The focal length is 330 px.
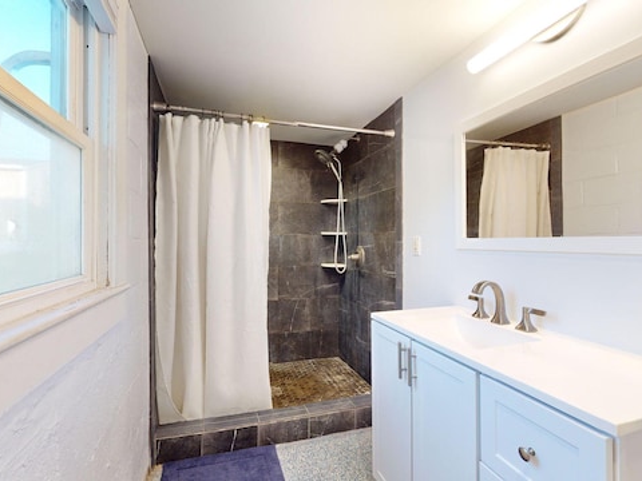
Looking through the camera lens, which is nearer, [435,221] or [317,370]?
[435,221]

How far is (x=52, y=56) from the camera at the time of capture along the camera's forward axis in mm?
871

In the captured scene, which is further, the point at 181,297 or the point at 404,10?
the point at 181,297

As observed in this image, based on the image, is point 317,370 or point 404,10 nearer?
point 404,10

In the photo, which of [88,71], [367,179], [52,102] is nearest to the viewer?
[52,102]

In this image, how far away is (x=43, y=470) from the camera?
2.07 ft

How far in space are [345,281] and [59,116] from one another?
2545mm

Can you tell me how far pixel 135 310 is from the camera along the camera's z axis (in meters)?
1.39

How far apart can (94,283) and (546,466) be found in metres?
1.33

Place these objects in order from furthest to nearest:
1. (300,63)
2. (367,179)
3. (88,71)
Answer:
(367,179)
(300,63)
(88,71)

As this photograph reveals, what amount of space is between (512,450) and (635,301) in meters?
0.58

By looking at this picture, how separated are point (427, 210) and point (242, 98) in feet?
4.68

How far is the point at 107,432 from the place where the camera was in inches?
39.7

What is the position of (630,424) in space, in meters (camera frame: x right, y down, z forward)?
(0.61, 0.36, 0.66)

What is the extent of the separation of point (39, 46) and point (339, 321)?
284 centimetres

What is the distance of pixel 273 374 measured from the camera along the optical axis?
276 centimetres

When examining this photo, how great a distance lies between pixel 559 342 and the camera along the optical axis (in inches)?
45.1

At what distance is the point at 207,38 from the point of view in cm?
153

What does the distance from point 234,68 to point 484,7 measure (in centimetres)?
124

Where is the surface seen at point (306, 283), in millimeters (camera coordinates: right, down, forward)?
(-142, 417, 3102)

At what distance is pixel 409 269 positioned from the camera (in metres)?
2.08

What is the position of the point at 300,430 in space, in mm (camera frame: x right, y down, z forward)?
(-124, 1103, 1879)

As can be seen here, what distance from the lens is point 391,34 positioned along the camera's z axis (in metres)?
1.50
